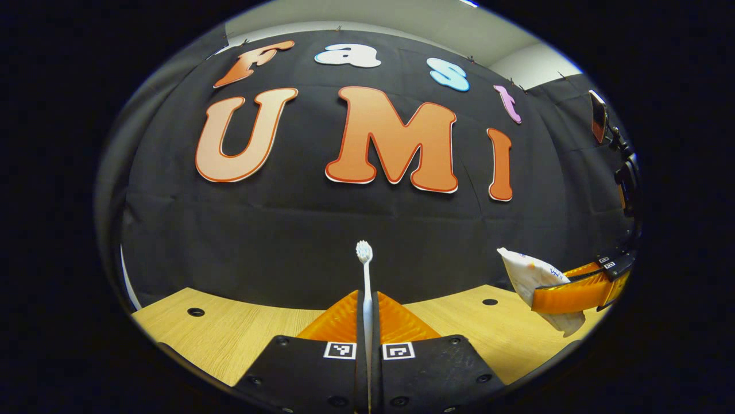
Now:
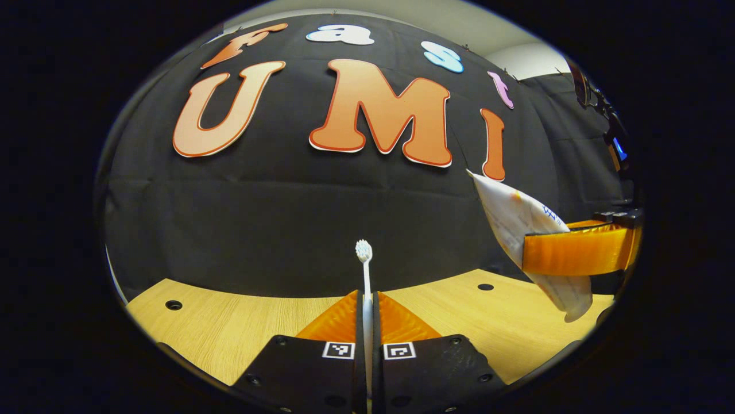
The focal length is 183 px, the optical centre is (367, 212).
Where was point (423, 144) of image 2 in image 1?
[430, 171]
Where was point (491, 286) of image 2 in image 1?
[495, 301]
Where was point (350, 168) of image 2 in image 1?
[363, 197]
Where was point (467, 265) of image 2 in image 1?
[473, 281]
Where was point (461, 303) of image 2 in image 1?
[466, 317]
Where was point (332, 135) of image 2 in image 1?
[346, 168]
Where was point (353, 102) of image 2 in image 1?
[364, 134]
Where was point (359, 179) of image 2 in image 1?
[371, 207]
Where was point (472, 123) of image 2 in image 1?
[478, 144]
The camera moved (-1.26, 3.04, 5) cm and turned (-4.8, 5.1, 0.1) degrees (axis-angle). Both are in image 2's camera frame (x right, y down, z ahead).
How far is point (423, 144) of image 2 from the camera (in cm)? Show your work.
Same point in image 1: (430, 171)
Lens distortion: too large to triangulate
Depth by eye ≈ 43.7 cm
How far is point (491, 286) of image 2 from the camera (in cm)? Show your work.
Same point in image 1: (495, 301)
Lens distortion: too large to triangulate
Depth by eye ≈ 44.9 cm
